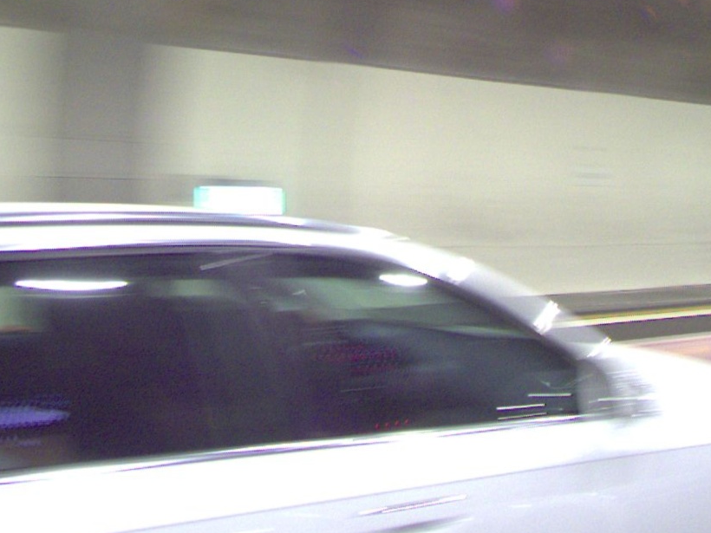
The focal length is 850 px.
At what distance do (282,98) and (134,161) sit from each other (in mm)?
2024

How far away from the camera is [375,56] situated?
1079 centimetres

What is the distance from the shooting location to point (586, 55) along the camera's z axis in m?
12.8

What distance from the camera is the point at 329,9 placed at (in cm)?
1010

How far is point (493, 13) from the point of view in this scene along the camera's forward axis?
11451 mm

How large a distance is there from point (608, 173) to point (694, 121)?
84.5 inches

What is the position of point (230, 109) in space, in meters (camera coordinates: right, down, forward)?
(-1.49, -1.79, 9.94)

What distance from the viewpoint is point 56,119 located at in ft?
29.0

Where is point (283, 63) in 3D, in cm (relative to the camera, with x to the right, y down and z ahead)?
(-89, -235, 1013)

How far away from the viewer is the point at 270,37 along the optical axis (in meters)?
9.91

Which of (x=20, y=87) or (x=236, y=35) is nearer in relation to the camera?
(x=20, y=87)

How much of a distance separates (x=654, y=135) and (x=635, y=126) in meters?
0.58

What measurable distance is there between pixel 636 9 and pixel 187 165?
725 centimetres

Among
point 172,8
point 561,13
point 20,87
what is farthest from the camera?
point 561,13

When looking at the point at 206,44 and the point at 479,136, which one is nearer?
the point at 206,44

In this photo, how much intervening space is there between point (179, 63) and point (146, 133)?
841 millimetres

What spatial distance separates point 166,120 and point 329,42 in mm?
2269

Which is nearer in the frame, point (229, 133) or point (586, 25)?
point (229, 133)

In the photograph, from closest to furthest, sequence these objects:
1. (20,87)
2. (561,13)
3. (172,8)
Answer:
(20,87) → (172,8) → (561,13)

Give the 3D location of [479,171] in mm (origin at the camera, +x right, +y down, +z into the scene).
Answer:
(1755, -1325, 12330)

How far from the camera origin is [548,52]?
40.5ft

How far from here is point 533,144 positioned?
42.3 feet

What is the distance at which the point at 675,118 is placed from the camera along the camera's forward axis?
47.7 feet
